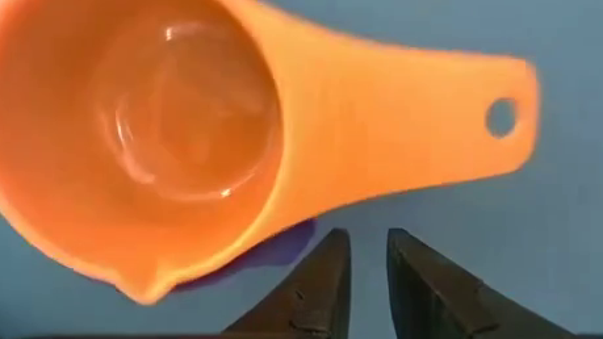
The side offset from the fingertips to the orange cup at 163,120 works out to 5.9 centimeters to the left.
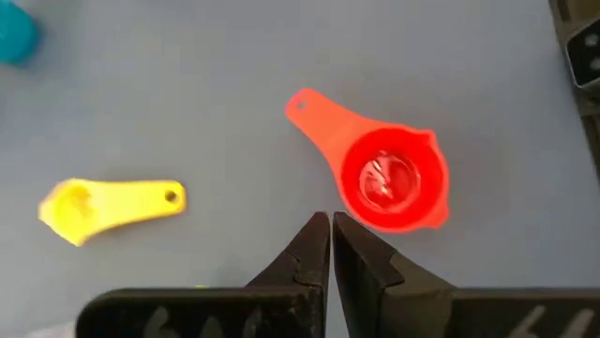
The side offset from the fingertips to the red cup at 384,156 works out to 5.5 centimeters to the right.
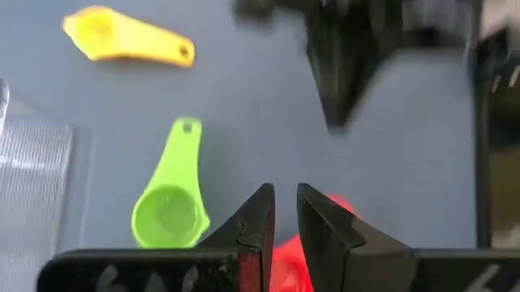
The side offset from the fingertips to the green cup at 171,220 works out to 9.8 centimeters to the left.
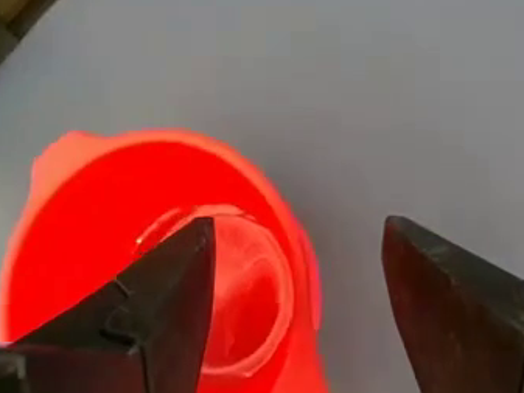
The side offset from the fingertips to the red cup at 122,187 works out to 4.8 centimeters to the left.
